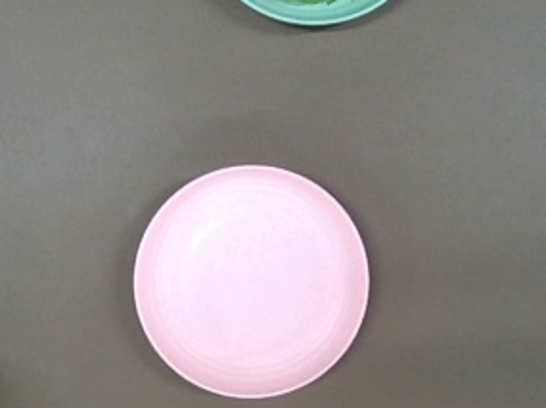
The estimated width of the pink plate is 0.203 metres.
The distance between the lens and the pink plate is 0.647 metres.
